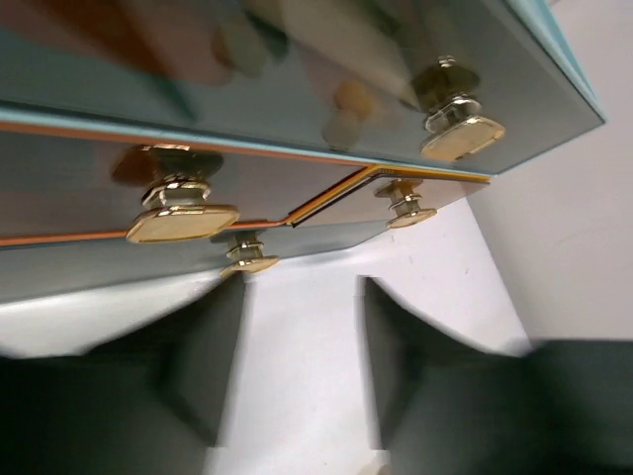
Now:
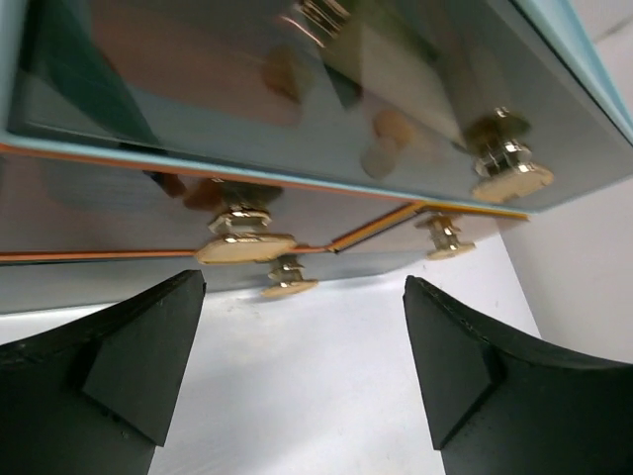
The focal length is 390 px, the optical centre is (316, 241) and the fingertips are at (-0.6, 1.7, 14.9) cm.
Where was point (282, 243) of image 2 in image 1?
[224, 216]
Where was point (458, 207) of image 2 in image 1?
[412, 170]
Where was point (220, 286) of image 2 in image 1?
[177, 269]
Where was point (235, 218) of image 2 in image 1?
[169, 190]
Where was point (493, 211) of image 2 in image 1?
[451, 174]
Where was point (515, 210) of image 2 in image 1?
[475, 172]
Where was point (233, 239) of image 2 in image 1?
[167, 213]
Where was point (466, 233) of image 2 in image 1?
[427, 198]
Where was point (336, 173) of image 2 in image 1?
[284, 137]
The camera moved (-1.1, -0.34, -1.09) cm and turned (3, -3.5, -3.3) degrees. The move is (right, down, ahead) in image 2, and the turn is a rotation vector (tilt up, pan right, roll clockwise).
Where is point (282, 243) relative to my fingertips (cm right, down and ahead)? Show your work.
In image 1: (224, 216)
Lens distortion: small
With the camera's turn undone = (224, 216) rotated by (-3, 3.5, 3.3) degrees = (250, 232)
Disparity in x = 250 - 282 = -32 px
Pixels from centre = 250 - 316 = -66 px
Depth = (focal length * move right - pixels from centre * move ahead) / disparity = (390 * (-1.1) - (-66) * (-1.09)) / (-32) = (-429 - 71.94) / (-32) = -500.94 / (-32) = 15.7 cm
Right of the camera = (x - centre x) * depth / focal length = (282 - 316) * 15.7 / 390 = -1.4 cm
Down from the camera = (y - centre y) * depth / focal length = (243 - 241) * 15.7 / 390 = 0.1 cm
Offset = (right, down, depth) - fingertips = (-1.4, 0.1, 15.7) - (-0.6, 1.7, 14.9) = (-0.8, -1.6, 0.8) cm
Between the fingers? no
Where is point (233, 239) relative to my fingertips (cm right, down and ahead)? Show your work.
In image 1: (167, 213)
Lens distortion: small
With the camera's turn undone = (167, 213) rotated by (-3, 3.5, 3.3) degrees = (195, 226)
Disparity in x = 195 - 233 = -38 px
Pixels from centre = 195 - 316 = -121 px
Depth = (focal length * move right - pixels from centre * move ahead) / disparity = (390 * (-1.1) - (-121) * (-1.09)) / (-38) = (-429 - 131.89) / (-38) = -560.89 / (-38) = 14.8 cm
Right of the camera = (x - centre x) * depth / focal length = (233 - 316) * 14.8 / 390 = -3.1 cm
Down from the camera = (y - centre y) * depth / focal length = (239 - 241) * 14.8 / 390 = -0.1 cm
Offset = (right, down, depth) - fingertips = (-3.1, -0.1, 14.8) - (-0.6, 1.7, 14.9) = (-2.5, -1.8, -0.1) cm
Between the fingers? maybe
